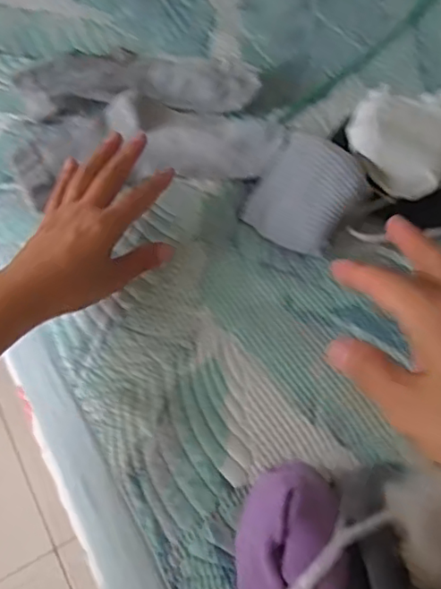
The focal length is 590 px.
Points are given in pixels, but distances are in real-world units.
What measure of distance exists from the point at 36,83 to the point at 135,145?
0.175 meters

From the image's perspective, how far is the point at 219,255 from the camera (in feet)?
1.606

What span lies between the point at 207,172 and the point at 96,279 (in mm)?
170

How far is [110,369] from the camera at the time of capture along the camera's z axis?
1.482 feet

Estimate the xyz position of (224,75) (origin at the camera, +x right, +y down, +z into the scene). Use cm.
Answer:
(0.3, -21.1, 56.6)

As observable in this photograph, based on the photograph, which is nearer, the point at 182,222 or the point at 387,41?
the point at 182,222

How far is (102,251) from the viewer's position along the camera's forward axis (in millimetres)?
421

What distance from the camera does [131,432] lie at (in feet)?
1.402

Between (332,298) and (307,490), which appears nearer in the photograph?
(307,490)

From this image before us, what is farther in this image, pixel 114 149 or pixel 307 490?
pixel 114 149

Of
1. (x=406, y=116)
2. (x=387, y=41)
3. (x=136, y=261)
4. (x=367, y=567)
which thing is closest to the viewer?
(x=367, y=567)

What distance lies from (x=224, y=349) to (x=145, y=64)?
314 mm

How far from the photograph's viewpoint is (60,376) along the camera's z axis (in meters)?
0.461

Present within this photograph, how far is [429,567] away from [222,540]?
0.127 meters

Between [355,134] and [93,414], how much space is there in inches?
11.85

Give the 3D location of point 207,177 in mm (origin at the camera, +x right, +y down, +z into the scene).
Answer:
(-12, -106, 532)

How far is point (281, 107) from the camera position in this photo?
58.1cm

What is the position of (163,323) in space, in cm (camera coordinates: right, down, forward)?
(-4.5, 2.3, 46.2)

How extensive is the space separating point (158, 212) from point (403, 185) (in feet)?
0.667

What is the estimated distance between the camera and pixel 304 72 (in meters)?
0.606

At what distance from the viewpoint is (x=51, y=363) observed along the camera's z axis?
468 mm

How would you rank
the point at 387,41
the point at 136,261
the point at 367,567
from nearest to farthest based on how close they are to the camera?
the point at 367,567, the point at 136,261, the point at 387,41

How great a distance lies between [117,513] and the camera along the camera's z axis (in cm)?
42.0
